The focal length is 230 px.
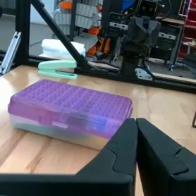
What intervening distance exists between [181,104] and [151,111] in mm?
125

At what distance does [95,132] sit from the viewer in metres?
0.37

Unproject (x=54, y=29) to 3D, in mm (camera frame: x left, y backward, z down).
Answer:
(135, -714, -213)

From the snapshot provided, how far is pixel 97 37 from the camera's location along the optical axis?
10.717ft

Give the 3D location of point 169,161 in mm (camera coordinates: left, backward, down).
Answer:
(-20, -65, 18)

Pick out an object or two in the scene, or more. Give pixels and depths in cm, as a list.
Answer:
- case (70, 109): 38.5 cm

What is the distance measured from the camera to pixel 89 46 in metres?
2.90

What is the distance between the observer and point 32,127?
0.41m

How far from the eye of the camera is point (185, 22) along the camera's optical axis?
4072 millimetres

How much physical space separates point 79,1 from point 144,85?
2.20 metres

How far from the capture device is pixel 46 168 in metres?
0.34

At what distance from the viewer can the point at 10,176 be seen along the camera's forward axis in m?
0.04

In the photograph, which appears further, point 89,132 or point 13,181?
point 89,132

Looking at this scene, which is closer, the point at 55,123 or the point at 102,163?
the point at 102,163

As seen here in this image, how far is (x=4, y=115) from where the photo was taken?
1.515 feet

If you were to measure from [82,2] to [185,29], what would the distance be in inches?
91.79

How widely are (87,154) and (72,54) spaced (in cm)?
42.6

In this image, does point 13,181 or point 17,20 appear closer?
point 13,181
